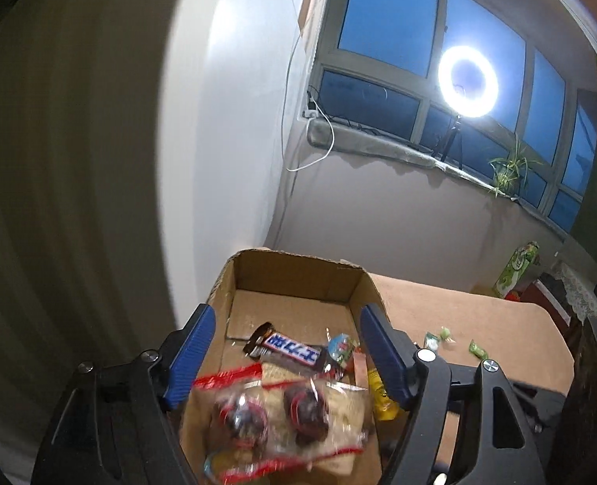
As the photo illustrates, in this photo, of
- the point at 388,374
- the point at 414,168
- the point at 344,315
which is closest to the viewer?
the point at 388,374

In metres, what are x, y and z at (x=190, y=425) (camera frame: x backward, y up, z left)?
(-0.107, -0.114, 0.066)

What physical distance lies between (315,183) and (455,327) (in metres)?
0.570

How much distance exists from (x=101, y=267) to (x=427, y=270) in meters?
1.004

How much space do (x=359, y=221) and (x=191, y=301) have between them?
71.8 cm

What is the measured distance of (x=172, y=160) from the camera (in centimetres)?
8.3

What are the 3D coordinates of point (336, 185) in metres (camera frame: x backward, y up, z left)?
(-0.742, 0.179, -0.120)

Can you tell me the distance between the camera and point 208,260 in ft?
0.607

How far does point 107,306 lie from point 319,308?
24.2 cm

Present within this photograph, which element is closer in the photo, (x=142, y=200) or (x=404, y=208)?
(x=142, y=200)

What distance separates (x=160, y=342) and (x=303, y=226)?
2.317 ft

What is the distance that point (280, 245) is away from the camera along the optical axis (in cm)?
86.7

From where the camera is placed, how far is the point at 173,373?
0.062 metres

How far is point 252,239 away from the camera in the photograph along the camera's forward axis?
0.440m

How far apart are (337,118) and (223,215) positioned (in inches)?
53.83

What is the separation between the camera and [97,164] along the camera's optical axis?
0.075 metres

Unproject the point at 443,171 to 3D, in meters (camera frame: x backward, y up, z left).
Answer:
(-0.686, 0.237, -0.489)

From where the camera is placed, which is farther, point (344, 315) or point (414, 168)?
point (414, 168)

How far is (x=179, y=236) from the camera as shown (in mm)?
107

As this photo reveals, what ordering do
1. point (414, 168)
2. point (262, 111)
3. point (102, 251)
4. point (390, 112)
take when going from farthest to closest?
1. point (390, 112)
2. point (414, 168)
3. point (262, 111)
4. point (102, 251)

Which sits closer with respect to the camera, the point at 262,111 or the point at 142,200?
the point at 142,200

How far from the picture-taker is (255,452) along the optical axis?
0.349ft

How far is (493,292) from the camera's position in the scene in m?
0.907
